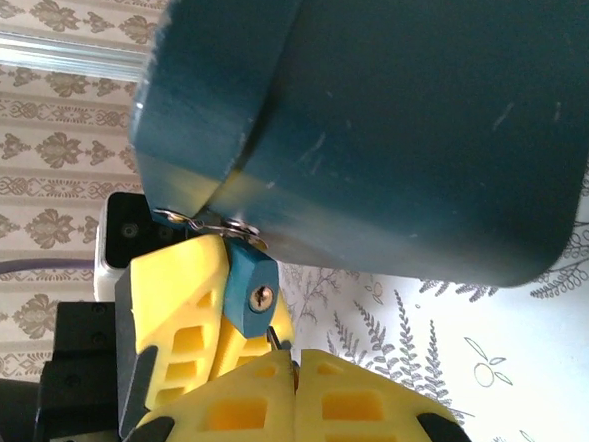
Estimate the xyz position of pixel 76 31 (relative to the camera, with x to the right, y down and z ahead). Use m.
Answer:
(-0.382, -0.332, 0.672)

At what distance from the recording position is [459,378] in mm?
145

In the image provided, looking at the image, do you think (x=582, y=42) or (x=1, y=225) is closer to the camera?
(x=582, y=42)

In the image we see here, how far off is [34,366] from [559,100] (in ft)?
2.37

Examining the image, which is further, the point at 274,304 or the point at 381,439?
the point at 274,304

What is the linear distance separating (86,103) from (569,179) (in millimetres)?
806

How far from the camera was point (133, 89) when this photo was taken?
74.9cm

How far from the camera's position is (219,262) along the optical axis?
12.0 cm

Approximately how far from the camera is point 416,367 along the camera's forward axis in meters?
0.17

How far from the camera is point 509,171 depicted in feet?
0.21

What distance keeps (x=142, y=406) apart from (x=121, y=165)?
2.157 ft

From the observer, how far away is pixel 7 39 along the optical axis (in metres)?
0.66

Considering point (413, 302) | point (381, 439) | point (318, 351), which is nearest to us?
point (381, 439)

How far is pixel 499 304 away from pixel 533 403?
0.098 ft

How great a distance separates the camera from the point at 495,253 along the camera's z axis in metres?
0.07

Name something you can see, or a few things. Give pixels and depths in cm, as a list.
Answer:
- keyhole (259,298): 12.0 cm
- key (281,339): 13.9 cm

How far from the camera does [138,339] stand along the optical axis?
0.12 m

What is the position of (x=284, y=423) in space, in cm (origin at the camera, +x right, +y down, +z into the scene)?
(-0.2, 3.2, 6.2)
